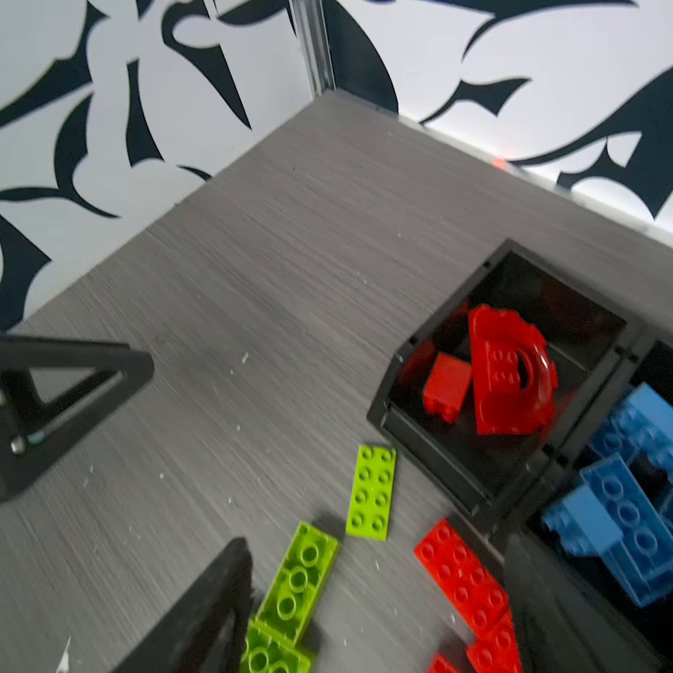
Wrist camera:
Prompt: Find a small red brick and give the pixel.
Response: <446, 385>

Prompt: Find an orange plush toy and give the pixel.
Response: orange plush toy not visible

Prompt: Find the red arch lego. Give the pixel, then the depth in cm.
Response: <508, 379>, 29.9 cm

